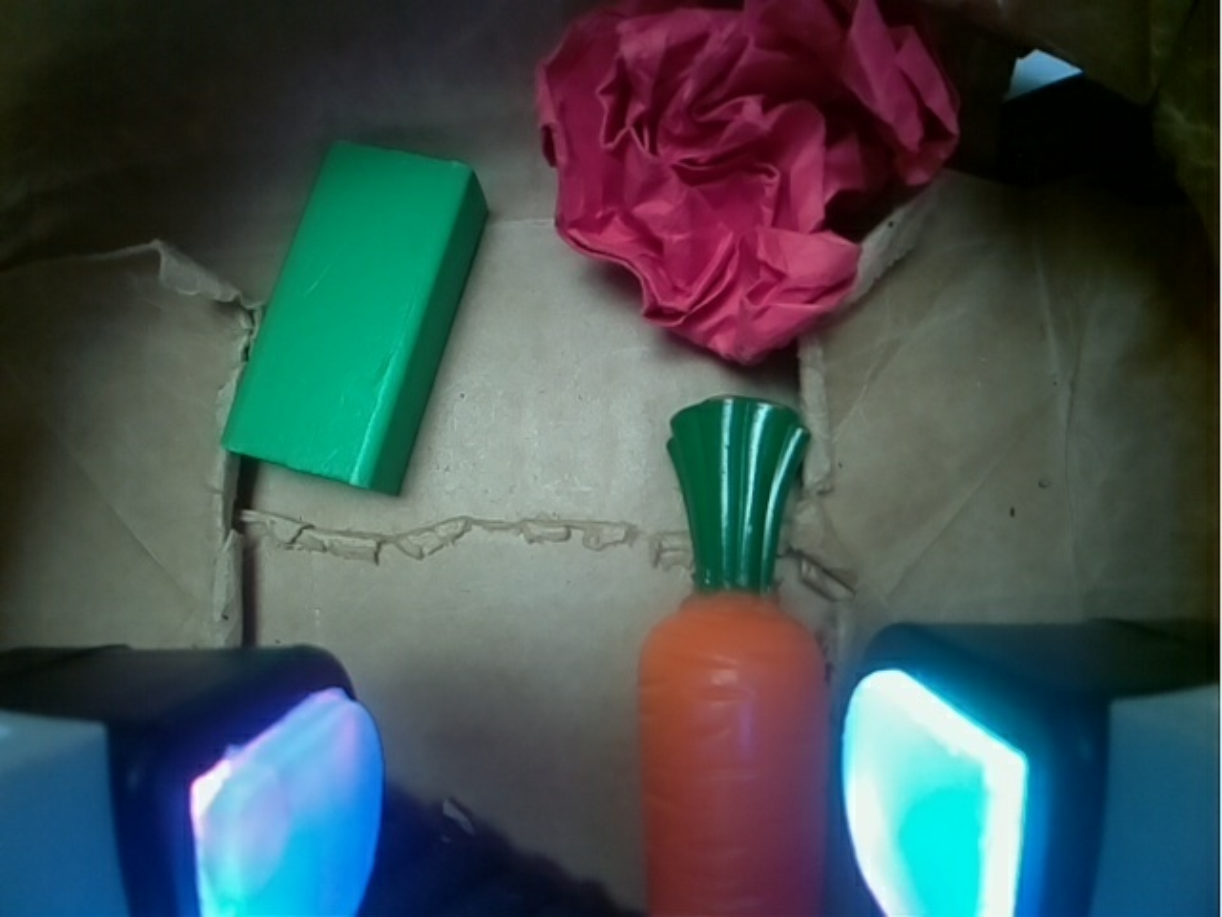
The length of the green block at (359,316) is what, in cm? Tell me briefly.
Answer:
The estimated length of the green block at (359,316) is 6.0 centimetres.
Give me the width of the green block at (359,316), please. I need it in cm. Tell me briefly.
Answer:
Measured across, the green block at (359,316) comes to 3.1 centimetres.
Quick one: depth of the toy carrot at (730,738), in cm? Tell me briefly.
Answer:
The distance between the lens and the toy carrot at (730,738) is 8.5 centimetres.
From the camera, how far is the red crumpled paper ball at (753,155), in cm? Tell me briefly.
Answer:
In camera coordinates, the red crumpled paper ball at (753,155) has a depth of 9.2 centimetres.
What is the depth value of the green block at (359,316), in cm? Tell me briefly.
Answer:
Along the camera's viewing axis, the green block at (359,316) is 10.8 centimetres out.
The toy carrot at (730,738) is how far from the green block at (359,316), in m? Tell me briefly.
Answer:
Straight-line distance, the green block at (359,316) to the toy carrot at (730,738): 0.089 metres.
